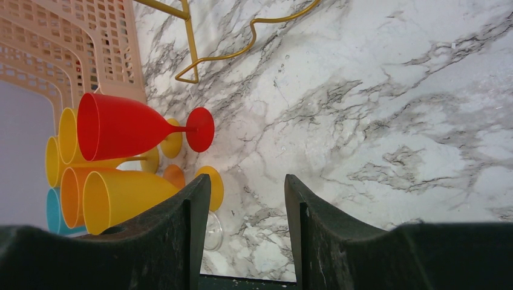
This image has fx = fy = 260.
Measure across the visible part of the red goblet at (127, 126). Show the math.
Real size ≈ 18.4 cm
Edge pixels: (77, 126), (213, 126)
Size in pixels = 213 - 77 = 136 px
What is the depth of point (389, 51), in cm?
25.2
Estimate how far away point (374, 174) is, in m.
0.262
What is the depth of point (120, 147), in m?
0.314
